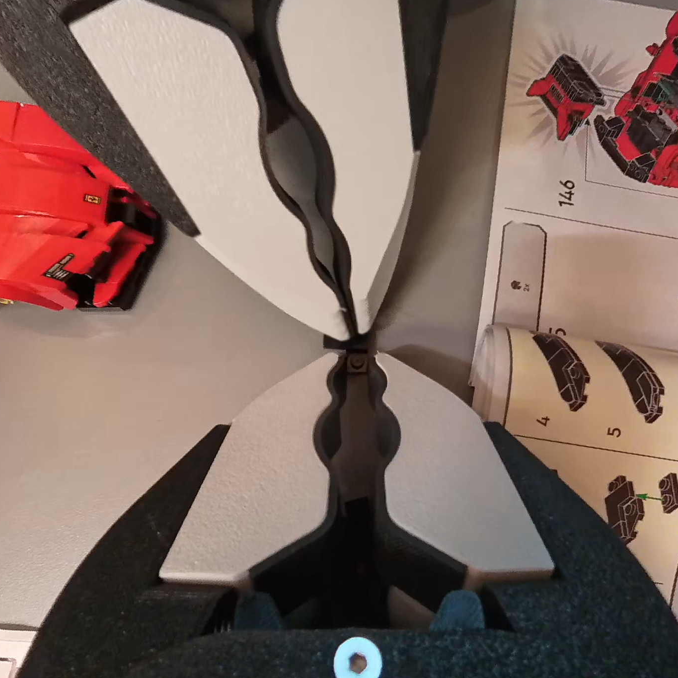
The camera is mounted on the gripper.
- Quick one: depth of pixel (241, 490) in cm? Leave out the unit.
= 7.6
- Quick one: depth of pixel (269, 105) in cm? Leave out the unit.
= 12.6
- Quick one: depth of pixel (327, 34) in cm? Leave out the unit.
= 9.0
- Quick one: depth of pixel (599, 56) in cm? Leave out the unit.
= 19.1
- Quick one: depth of pixel (226, 61) in cm? Leave out the unit.
= 8.8
- Quick one: depth of pixel (295, 255) in cm? Leave out the unit.
= 11.0
- How far away from the viewer does pixel (393, 16) sit in cm? Leave out the unit.
= 9.1
